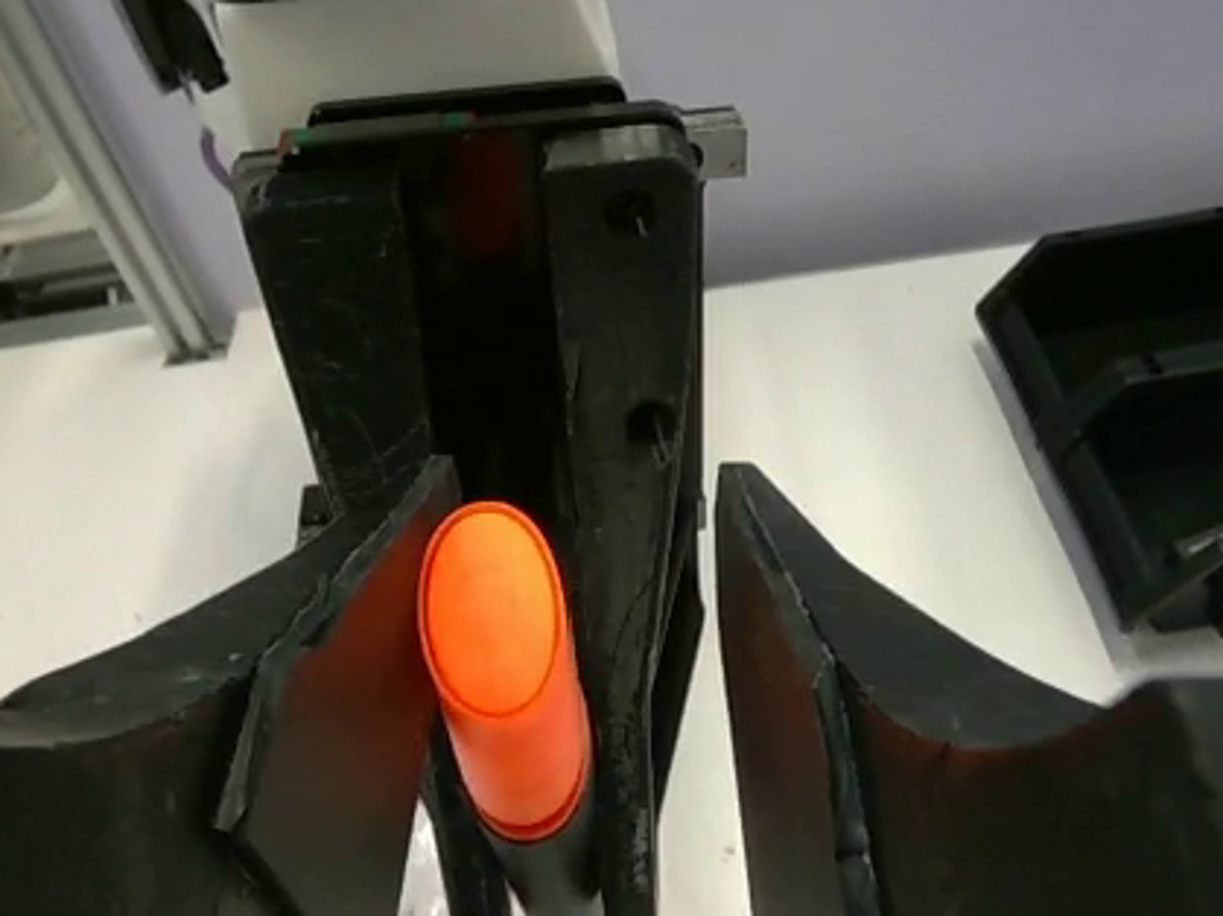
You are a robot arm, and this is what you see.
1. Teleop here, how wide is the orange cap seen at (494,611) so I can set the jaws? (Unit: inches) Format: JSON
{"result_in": 0.6}
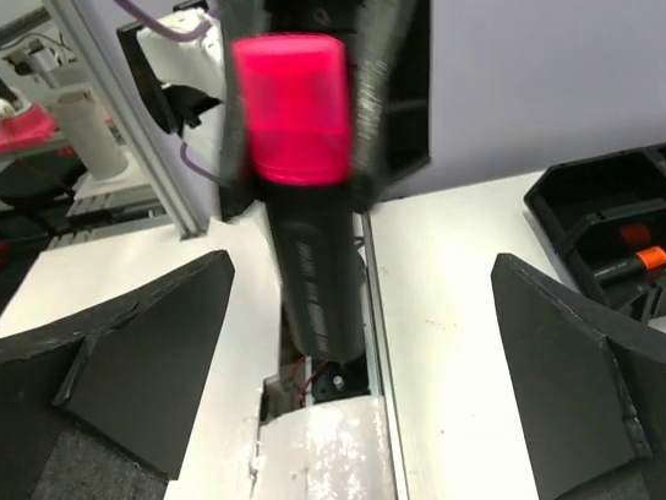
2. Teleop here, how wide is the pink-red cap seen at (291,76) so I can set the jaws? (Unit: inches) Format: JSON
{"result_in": 1.0}
